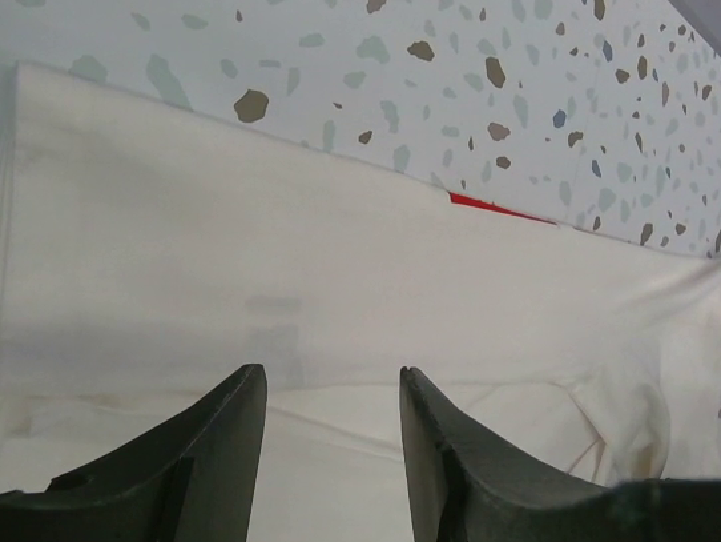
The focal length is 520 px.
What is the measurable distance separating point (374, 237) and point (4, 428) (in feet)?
0.648

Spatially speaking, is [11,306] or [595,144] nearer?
[11,306]

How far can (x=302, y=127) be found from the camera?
27.3 centimetres

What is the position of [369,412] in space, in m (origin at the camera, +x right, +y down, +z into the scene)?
(0.005, 0.083, 0.303)

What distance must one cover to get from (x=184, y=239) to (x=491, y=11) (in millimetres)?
248

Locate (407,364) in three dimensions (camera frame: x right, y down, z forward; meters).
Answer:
(0.029, 0.057, 0.316)

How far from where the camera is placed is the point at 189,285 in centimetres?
24.4

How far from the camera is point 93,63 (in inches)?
8.65

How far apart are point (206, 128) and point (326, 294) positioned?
0.340ft

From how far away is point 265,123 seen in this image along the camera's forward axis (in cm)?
26.2

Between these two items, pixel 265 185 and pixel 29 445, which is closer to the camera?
pixel 29 445

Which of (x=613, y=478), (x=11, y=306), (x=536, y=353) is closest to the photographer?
(x=11, y=306)

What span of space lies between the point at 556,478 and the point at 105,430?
0.700 feet

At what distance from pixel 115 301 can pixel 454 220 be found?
20.3cm

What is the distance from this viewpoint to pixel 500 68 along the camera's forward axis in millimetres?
348

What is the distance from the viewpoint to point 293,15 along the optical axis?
0.267 metres

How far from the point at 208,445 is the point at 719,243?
595 mm

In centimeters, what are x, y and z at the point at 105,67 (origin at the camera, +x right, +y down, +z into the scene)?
(-10.9, -8.7, 22.2)

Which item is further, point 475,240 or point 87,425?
point 475,240

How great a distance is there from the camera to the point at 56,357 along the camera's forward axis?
8.48 inches

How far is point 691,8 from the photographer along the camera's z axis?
472 millimetres

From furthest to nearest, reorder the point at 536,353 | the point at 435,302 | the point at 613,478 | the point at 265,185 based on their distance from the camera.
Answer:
the point at 613,478, the point at 536,353, the point at 435,302, the point at 265,185

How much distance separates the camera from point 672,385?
0.494 metres
